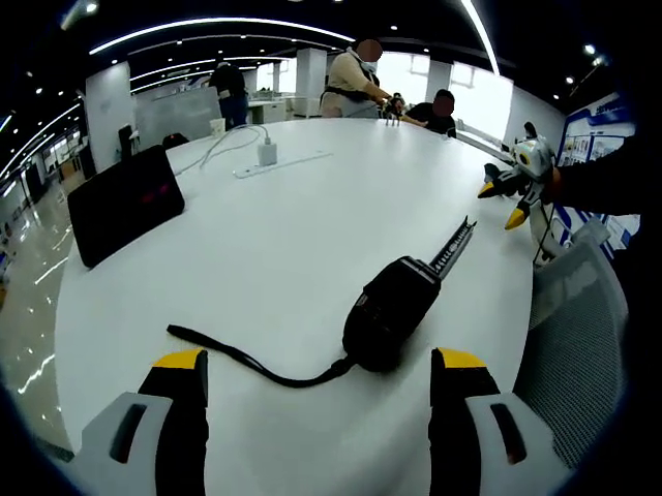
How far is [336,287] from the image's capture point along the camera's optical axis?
9.52 inches

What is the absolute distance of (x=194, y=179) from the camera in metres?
0.444

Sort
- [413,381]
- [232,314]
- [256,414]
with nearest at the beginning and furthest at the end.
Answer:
[256,414] → [413,381] → [232,314]

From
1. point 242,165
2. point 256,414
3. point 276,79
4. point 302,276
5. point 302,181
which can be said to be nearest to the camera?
point 256,414

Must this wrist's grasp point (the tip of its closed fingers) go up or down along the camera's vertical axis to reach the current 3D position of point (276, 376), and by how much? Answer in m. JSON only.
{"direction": "down", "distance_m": 0.042}

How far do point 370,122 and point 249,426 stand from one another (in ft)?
5.002

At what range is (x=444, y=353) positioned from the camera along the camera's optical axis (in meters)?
0.094

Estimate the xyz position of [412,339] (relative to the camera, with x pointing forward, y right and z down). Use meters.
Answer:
(0.195, 0.086, 0.087)

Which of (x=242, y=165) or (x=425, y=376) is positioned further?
(x=242, y=165)

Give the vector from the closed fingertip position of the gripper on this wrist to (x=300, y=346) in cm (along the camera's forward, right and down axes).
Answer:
(7.0, -2.7, 2.7)

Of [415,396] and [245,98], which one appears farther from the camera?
[245,98]

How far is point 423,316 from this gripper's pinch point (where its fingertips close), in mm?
66

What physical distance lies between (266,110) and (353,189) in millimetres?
3381

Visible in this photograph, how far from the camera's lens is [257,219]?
1.077 ft

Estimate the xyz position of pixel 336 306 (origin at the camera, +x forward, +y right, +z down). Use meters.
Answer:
(0.222, 0.011, 0.056)

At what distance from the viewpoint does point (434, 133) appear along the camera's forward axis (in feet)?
4.356

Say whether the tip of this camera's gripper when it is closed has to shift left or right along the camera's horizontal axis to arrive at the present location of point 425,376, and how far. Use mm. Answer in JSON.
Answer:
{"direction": "right", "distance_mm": 89}

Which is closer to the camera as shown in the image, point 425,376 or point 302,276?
point 425,376

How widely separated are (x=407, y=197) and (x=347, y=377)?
0.373m

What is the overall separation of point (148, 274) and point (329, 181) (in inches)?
14.95

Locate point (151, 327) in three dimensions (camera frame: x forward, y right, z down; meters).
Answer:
(0.173, -0.190, 0.082)

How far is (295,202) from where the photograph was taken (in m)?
0.373

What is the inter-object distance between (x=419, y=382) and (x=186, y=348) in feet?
0.721

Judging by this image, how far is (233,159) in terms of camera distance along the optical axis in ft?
1.784

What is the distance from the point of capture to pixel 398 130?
3.630ft

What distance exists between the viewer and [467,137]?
235.3 cm

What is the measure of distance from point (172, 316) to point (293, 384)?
15.0 centimetres
